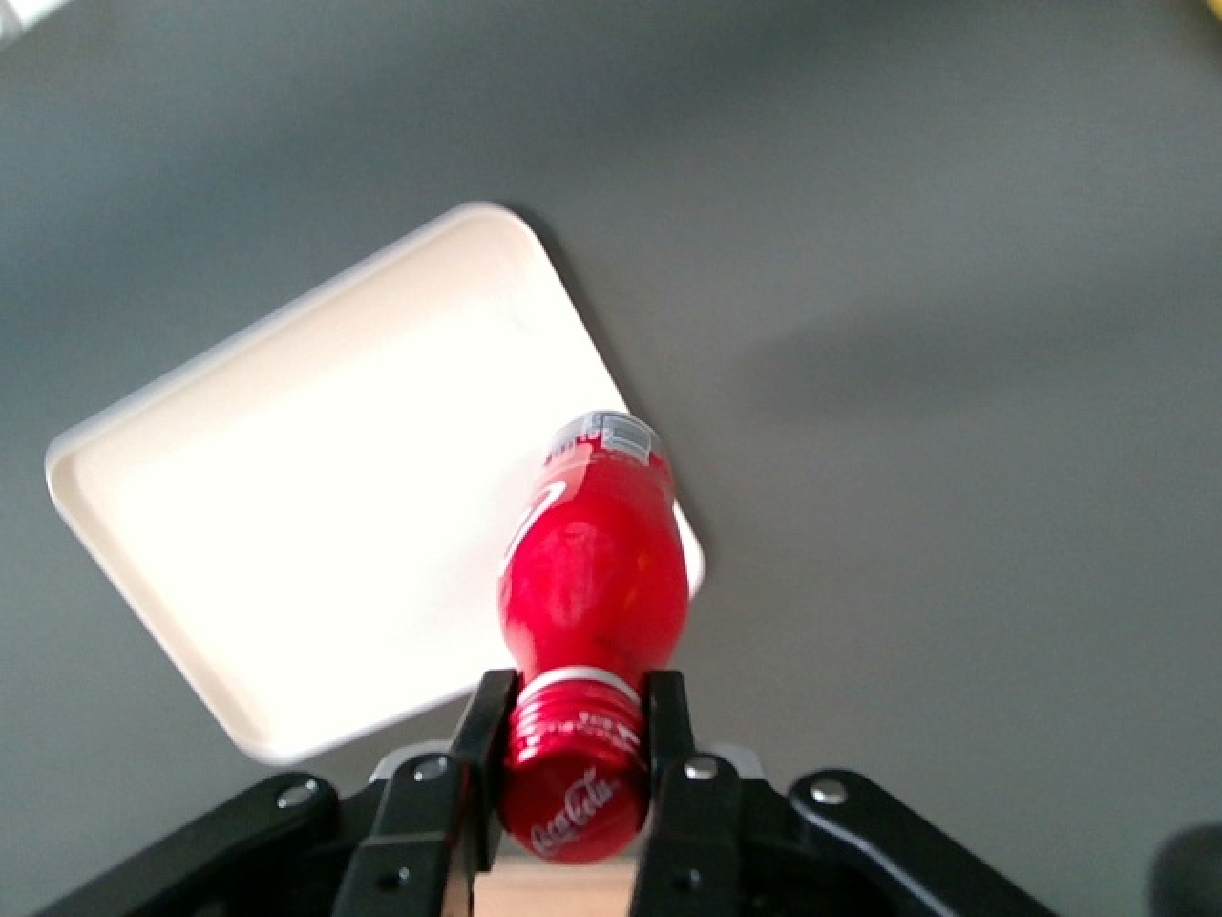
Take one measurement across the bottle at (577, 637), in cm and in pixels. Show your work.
True size ≈ 4.0 cm
Edges: (505, 637), (680, 637)
Size in the image = 680 − 505 = 175 px
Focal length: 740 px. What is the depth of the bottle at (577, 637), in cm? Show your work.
Distance = focal length × true size / size in the image = 740 × 4.0 / 175 = 16.9 cm
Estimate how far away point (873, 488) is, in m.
0.429
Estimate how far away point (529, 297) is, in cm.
40.8
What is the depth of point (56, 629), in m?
0.501
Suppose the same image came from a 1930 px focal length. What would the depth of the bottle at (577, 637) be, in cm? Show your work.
Distance = focal length × true size / size in the image = 1930 × 4.0 / 175 = 44.1 cm
